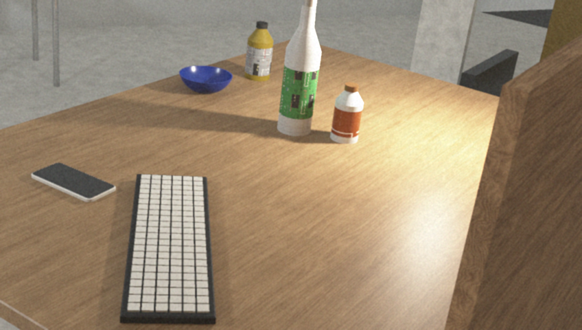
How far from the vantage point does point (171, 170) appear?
4.901ft

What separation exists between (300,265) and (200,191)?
0.857 feet

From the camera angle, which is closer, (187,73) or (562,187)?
(562,187)

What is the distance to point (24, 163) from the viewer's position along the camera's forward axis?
1.451 metres

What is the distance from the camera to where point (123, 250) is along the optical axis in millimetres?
1219

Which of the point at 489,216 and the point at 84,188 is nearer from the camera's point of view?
the point at 489,216

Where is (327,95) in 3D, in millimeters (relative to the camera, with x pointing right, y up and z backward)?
(94, 176, -1976)

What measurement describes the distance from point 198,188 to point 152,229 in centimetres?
17.2

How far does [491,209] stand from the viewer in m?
0.604

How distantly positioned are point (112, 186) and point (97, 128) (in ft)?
0.923

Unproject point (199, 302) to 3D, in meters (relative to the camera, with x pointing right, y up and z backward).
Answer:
(-0.129, -0.193, -1.089)

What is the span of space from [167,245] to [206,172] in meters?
0.309

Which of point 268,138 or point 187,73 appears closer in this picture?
point 268,138

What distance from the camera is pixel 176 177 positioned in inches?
56.40

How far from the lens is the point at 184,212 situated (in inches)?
51.86

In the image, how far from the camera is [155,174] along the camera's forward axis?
143.7cm

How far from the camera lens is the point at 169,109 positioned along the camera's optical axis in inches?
69.81
